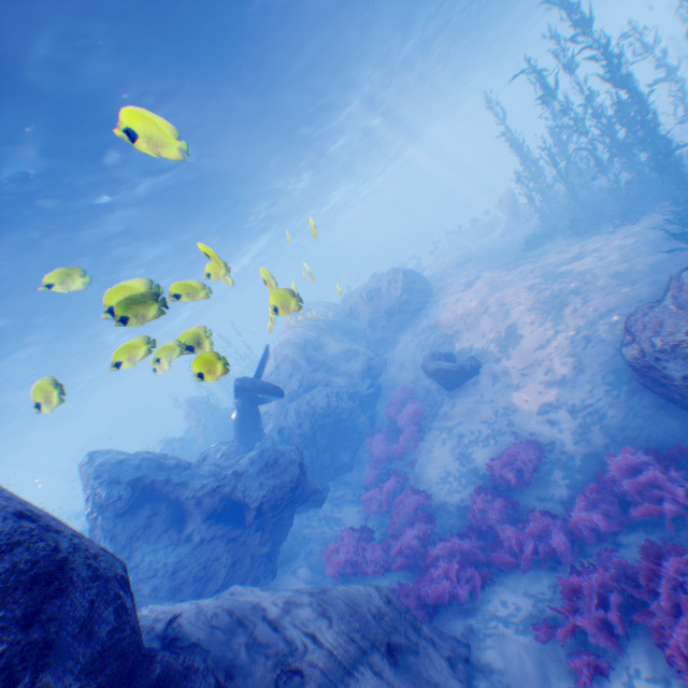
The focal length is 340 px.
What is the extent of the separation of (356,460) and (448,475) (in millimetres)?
5062

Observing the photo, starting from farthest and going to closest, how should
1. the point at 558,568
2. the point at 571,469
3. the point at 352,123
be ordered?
the point at 352,123 > the point at 571,469 > the point at 558,568

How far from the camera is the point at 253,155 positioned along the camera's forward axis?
18016 millimetres

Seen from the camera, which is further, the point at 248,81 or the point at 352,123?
the point at 352,123

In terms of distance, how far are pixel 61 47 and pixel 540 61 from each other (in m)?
62.9

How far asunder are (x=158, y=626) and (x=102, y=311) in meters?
23.8

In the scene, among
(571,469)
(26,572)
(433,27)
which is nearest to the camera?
(26,572)

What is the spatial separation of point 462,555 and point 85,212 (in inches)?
668

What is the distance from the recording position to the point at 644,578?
5.11 metres

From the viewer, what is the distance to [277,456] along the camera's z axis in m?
10.6

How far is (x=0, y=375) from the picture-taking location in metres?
21.4

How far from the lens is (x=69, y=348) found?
25.2m

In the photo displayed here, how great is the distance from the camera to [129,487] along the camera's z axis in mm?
9594

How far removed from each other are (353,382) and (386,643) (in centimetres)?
1235

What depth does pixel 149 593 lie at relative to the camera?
8.63m

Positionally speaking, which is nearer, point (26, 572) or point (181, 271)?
point (26, 572)

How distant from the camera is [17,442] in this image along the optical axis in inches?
1642

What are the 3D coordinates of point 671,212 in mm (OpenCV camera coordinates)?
(10170, -4091, 10688)

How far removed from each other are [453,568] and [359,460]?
7.79 metres

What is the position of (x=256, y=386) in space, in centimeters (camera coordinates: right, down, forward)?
(-310, 150, 1219)

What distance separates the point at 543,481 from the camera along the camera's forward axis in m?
8.70

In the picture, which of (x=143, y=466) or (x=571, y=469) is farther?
(x=143, y=466)

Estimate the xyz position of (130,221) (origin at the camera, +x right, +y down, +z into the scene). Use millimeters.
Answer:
(-9881, -5650, 15930)
